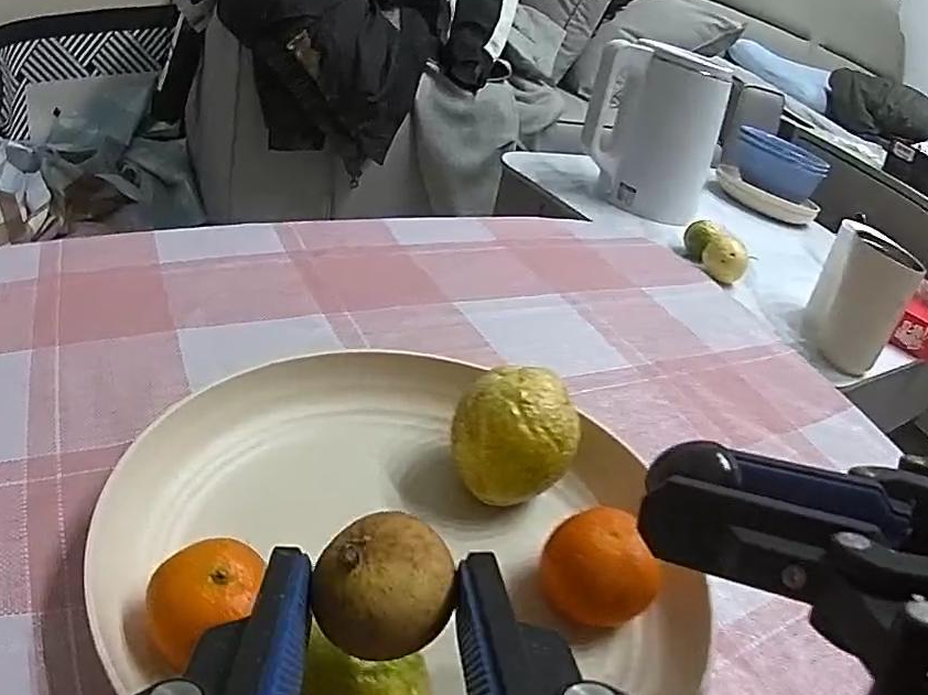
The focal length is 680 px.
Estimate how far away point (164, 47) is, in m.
1.486
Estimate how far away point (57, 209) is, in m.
1.183
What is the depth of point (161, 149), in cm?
147.3
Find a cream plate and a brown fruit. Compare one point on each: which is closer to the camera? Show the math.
Cream plate: at (276, 456), depth ≈ 24.5 cm
Brown fruit: at (386, 576), depth ≈ 11.1 cm
Compare the depths: 11.1 < 24.5
Answer: brown fruit
